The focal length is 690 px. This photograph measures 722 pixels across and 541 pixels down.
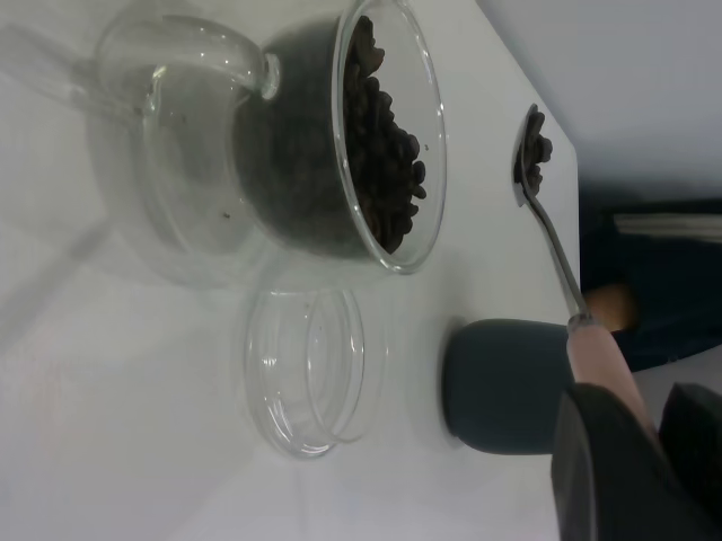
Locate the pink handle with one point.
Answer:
(604, 363)

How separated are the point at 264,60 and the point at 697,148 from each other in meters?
0.958

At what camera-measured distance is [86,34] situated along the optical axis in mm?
211

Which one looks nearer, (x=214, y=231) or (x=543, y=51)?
(x=214, y=231)

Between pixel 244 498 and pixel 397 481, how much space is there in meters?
0.150

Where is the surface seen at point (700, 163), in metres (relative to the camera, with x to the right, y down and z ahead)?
(0.515, -0.179, 1.084)

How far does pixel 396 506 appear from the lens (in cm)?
40.1

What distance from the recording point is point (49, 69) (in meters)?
0.198

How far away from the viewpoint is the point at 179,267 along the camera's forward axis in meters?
0.243

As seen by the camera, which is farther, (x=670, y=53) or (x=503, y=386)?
(x=670, y=53)

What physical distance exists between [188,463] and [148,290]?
64 millimetres

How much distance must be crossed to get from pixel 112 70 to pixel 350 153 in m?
0.079

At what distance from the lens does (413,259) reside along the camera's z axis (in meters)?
0.235

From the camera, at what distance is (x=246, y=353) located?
27.6cm

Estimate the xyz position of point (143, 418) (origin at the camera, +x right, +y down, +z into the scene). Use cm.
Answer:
(-7.3, 4.6, 22.6)

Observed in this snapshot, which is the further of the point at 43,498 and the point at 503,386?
the point at 503,386

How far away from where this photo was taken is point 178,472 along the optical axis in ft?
0.788

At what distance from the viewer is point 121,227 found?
22.0 centimetres
